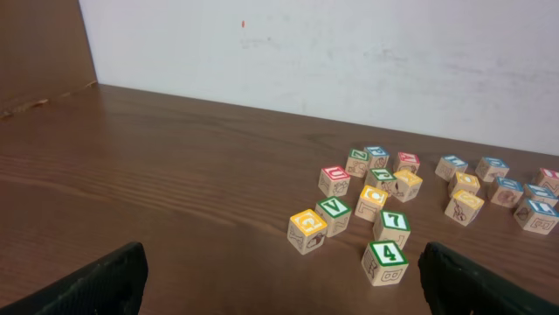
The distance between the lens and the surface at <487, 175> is 45.4 cm.
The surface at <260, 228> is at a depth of 32.6 cm.
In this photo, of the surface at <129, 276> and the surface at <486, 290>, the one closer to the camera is the surface at <486, 290>.
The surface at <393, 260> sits 26.8 cm from the camera.
